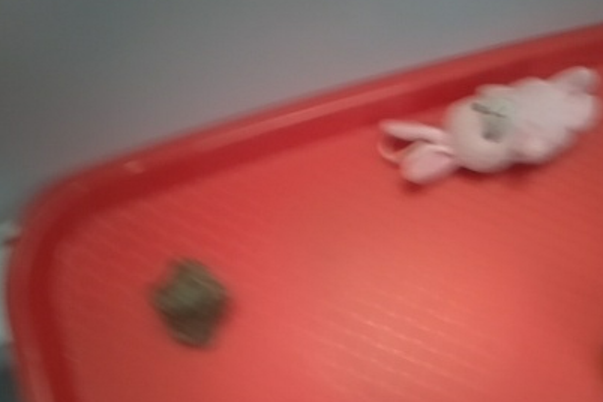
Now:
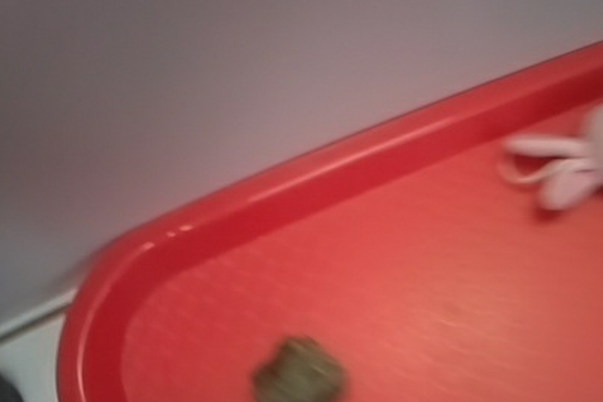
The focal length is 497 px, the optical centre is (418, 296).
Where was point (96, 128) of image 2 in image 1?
[48, 89]
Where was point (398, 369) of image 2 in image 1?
[277, 300]
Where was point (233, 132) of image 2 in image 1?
[156, 101]
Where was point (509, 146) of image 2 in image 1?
[383, 128]
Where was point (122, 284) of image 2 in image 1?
[61, 216]
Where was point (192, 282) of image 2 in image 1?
[118, 220]
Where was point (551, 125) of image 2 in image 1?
[421, 115]
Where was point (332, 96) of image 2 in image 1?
[237, 79]
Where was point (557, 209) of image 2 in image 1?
[417, 182]
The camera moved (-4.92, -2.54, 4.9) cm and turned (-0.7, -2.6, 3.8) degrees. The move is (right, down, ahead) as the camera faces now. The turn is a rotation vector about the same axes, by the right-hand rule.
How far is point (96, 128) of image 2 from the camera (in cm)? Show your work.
Same point in image 1: (48, 89)
Lens distortion: too large to triangulate
Depth ≈ 14.8 cm
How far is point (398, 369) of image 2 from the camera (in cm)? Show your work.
Same point in image 1: (277, 300)
Lens distortion: small
Corrected for the turn = (277, 300) rotated by (0.7, 2.6, -3.8) degrees = (301, 302)
Disparity in x = 301 - 398 = -97 px
Pixels from centre = 301 - 418 = -117 px
Depth = (focal length · move right - pixels from centre · move ahead) / disparity = (497 · (-4.92) - (-117) · 4.9) / (-97) = (-2445.24 - (-573.3)) / (-97) = -1871.94 / (-97) = 19.3 cm
